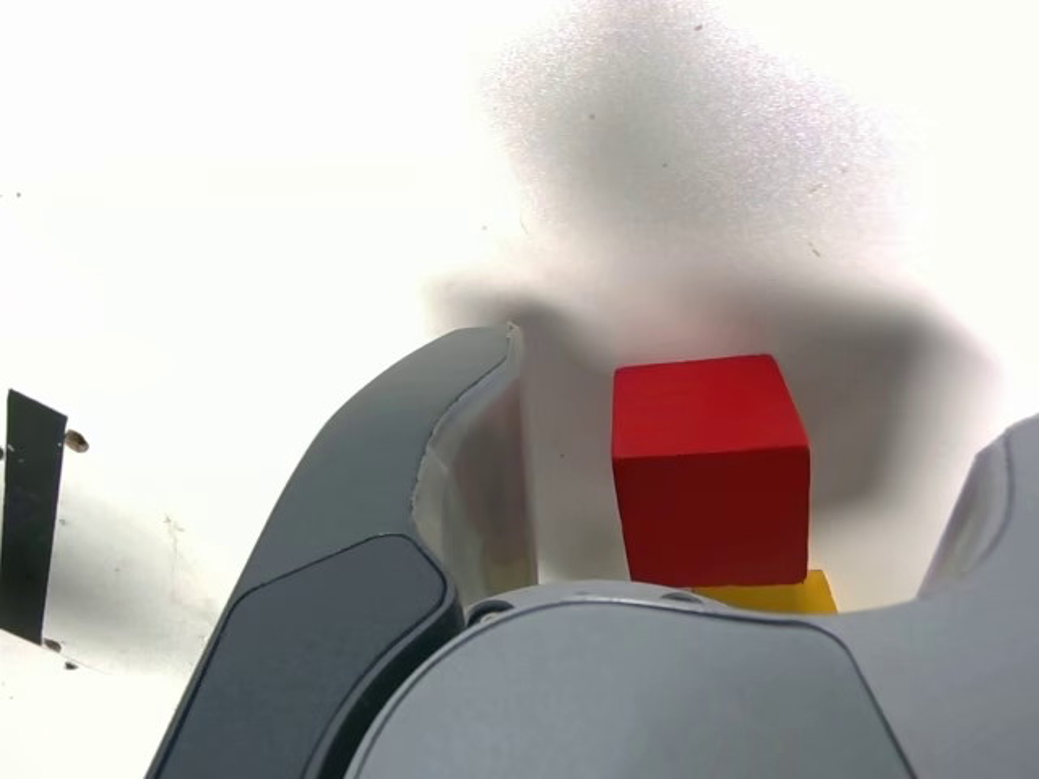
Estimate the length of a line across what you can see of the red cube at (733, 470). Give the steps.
Actual size ≈ 3.7 cm
Edges: (614, 474), (809, 469)
Size in pixels = √((809 − 614)² + (474 − 469)²) = 195 px
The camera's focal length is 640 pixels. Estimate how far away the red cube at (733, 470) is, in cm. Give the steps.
Depth = focal length × actual size / size in pixels = 640 × 3.7 / 195 = 12.1 cm
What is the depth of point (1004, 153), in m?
0.127
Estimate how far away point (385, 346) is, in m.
0.174
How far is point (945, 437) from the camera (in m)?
0.161
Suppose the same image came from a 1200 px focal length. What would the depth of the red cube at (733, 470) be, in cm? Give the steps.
Depth = focal length × actual size / size in pixels = 1200 × 3.7 / 195 = 22.8 cm
